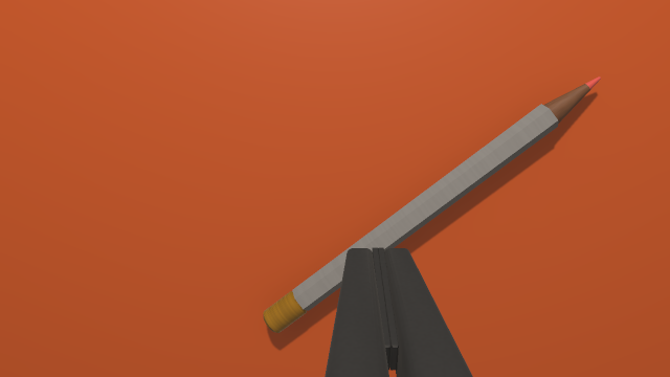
Give an estimate of the distance between the spot at column 601, row 153 and the pencil at column 429, row 203. (Unit: metres) Number only. 0.062
how far is the spot at column 365, row 195 from the spot at column 544, row 364 in real life
(Unit: metres) Number only. 0.089
Is the pencil at column 429, row 203 more distant from the camera than 0.1 metres? Yes.
Compute the depth of the spot at column 597, row 238 in camera coordinates. (Unit: metres) Number only. 0.187
Tell me the distance from the camera to the spot at column 365, row 195. (Unit: metres) Number only. 0.190
Checking: how far is the spot at column 179, row 270 from my camera right now in metres? Number only. 0.197
Looking at this photo, what's the depth of the spot at column 79, row 293 in metres? Number only. 0.200
